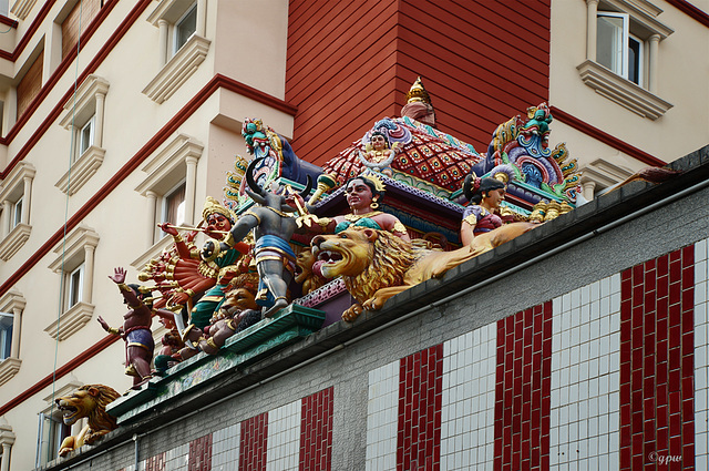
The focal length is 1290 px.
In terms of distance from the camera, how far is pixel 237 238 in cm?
1259

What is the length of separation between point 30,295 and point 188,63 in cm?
798

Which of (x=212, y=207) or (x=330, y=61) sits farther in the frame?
(x=330, y=61)

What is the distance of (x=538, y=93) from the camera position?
1941 cm

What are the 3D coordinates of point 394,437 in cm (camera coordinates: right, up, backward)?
(32, -161, -1031)

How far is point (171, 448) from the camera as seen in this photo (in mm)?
13484

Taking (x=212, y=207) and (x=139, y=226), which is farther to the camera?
(x=139, y=226)

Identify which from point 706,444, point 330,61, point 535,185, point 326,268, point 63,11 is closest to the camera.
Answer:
point 706,444

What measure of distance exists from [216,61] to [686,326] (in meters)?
12.9

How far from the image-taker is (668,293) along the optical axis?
27.2 ft

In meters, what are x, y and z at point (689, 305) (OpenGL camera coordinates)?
(2.11, -0.44, -8.09)

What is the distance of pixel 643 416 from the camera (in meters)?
8.13

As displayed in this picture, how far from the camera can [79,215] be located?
2389 centimetres

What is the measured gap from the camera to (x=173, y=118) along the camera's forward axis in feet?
68.0

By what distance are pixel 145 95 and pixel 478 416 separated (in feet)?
45.7

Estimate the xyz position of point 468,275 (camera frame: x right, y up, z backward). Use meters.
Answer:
(0.88, -0.31, -10.02)

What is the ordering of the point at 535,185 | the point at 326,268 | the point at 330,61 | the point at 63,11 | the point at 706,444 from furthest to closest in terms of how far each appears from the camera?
the point at 63,11 > the point at 330,61 > the point at 535,185 > the point at 326,268 > the point at 706,444

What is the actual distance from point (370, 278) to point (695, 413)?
393 centimetres

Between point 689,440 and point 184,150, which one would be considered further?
point 184,150

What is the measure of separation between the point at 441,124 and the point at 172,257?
15.7 feet

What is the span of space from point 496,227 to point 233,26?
9.21 metres

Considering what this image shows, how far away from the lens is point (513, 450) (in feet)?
29.7

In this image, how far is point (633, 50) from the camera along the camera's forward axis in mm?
21641
